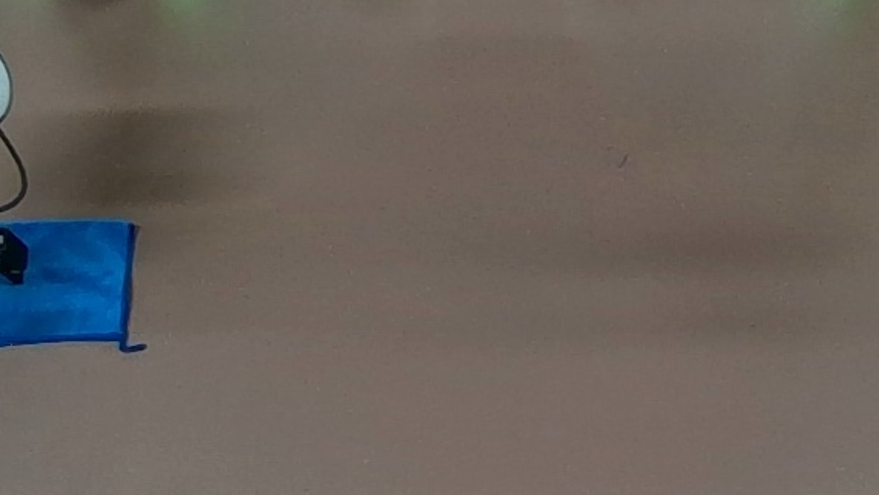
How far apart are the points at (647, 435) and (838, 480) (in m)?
0.20
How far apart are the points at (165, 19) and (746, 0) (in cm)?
74.6
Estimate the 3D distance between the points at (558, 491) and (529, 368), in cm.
13.9
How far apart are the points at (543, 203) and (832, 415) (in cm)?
40.2
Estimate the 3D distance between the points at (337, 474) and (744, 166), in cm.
59.3
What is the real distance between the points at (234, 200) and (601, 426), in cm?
50.9
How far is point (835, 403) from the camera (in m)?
1.09
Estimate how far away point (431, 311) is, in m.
1.14
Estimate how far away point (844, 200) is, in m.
1.17
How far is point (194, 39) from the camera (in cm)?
127.6
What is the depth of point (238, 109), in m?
1.24
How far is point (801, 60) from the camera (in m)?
1.25
